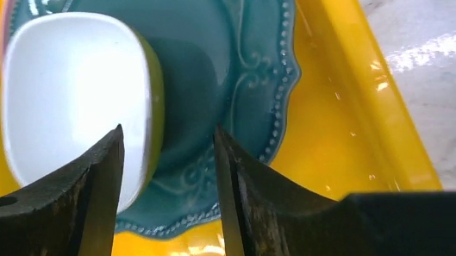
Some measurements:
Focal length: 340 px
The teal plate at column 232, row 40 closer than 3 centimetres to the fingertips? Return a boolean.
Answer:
False
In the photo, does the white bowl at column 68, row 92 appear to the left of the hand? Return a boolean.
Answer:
True
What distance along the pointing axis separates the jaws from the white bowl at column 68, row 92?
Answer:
Roughly 50 millimetres.
